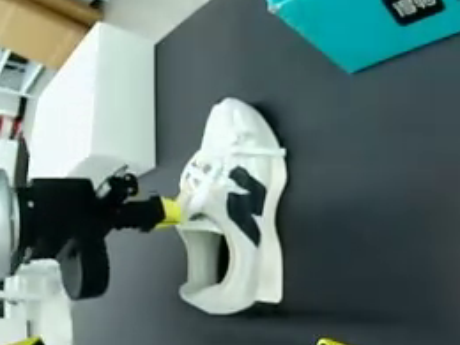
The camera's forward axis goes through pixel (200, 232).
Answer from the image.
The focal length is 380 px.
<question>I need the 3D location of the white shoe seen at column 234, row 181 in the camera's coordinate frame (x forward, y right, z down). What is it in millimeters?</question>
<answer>[443, 61, -39]</answer>
